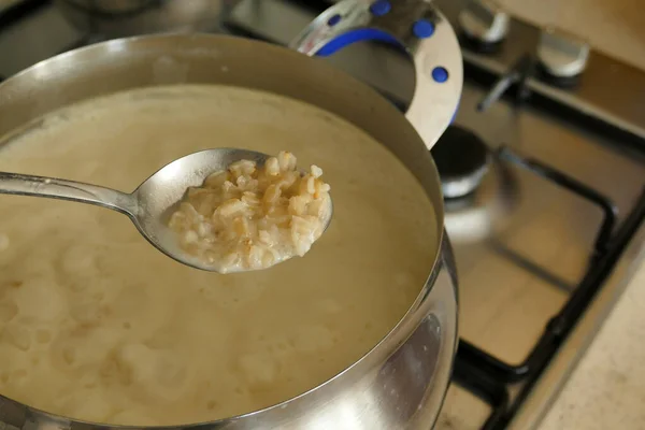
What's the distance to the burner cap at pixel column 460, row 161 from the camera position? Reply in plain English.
The burner cap at pixel column 460, row 161 has a depth from the camera of 68.4 centimeters.
